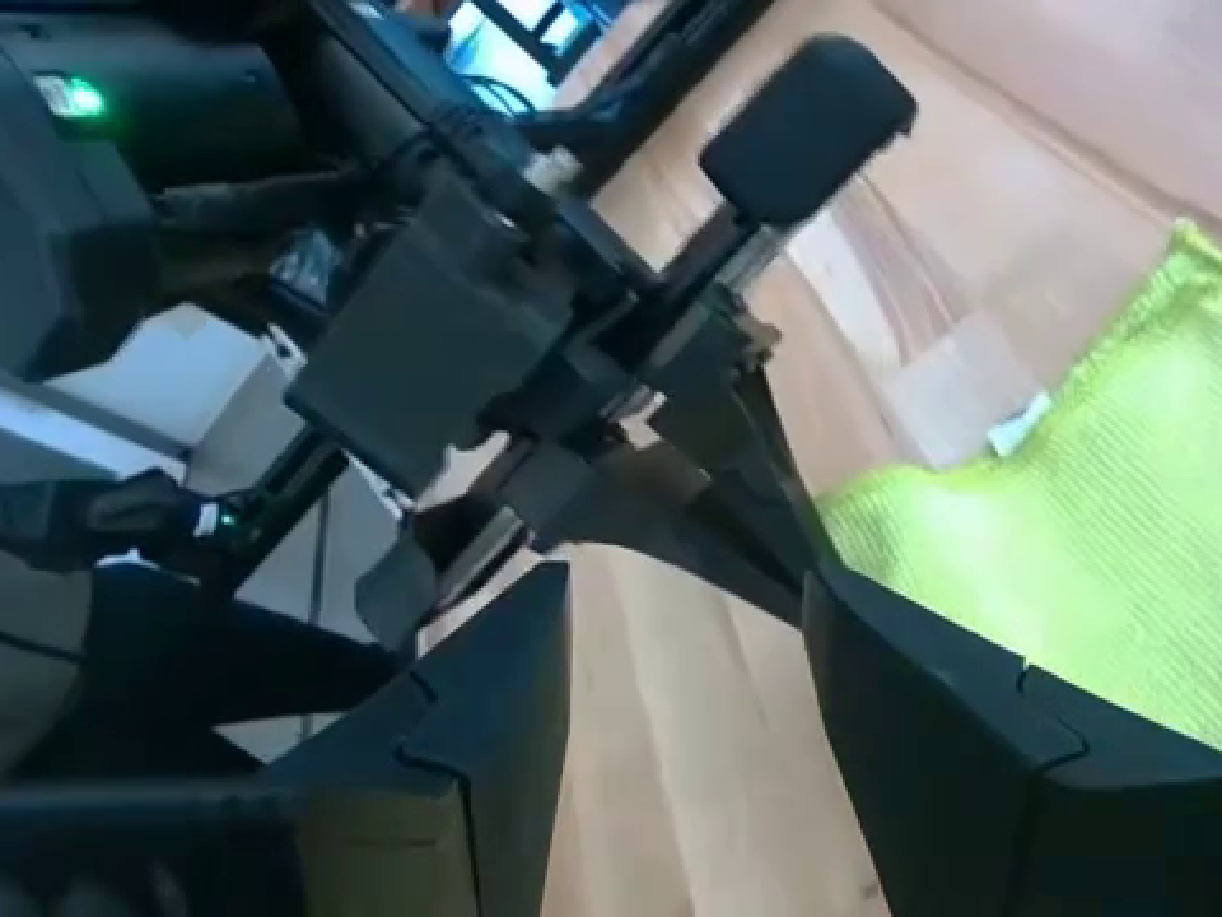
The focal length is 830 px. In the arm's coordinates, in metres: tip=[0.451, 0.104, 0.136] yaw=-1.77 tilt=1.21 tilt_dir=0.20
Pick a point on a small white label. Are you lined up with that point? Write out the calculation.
Small white label: at (1009, 431)
Spot straight below the gripper: (1132, 817)
Offset right in the picture ≈ 0.005 m (as if seen from straight overhead; perspective puts the point's pixel left of the landing spot)
Offset up in the picture ≈ 0.109 m
Picture right, in the arm's axes = (cos(yaw), sin(yaw)) = (cos(-1.77), sin(-1.77)) = (-0.198, -0.980)
Picture up, in the arm's axes = (-sin(yaw), cos(yaw)) = (0.980, -0.198)
Move = offset right × picture right + offset up × picture up = 0.005 × (-0.198, -0.980) + 0.109 × (0.980, -0.198) = (0.106, -0.026) m
Goal = tip + move = (0.451, 0.104) + (0.106, -0.026) = (0.557, 0.078) m
Length of the move = √(0.106² + (-0.026)²) = 0.109 m
Lined up (within 0.02 m)? 0.109 ≥ 0.02, so no
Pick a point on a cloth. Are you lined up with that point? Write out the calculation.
Cloth: at (1190, 551)
Spot straight below the gripper: (1132, 817)
Offset right in the picture ≈ 0.034 m
Offset up in the picture ≈ 0.055 m
Picture right, in the arm's axes = (cos(yaw), sin(yaw)) = (cos(-1.77), sin(-1.77)) = (-0.198, -0.980)
Picture up, in the arm's axes = (-sin(yaw), cos(yaw)) = (0.980, -0.198)
Move = offset right × picture right + offset up × picture up = 0.034 × (-0.198, -0.980) + 0.055 × (0.980, -0.198) = (0.047, -0.044) m
Goal = tip + move = (0.451, 0.104) + (0.047, -0.044) = (0.498, 0.060) m
Length of the move = √(0.047² + (-0.044)²) = 0.064 m
Lined up (within 0.02 m)? 0.064 ≥ 0.02, so no
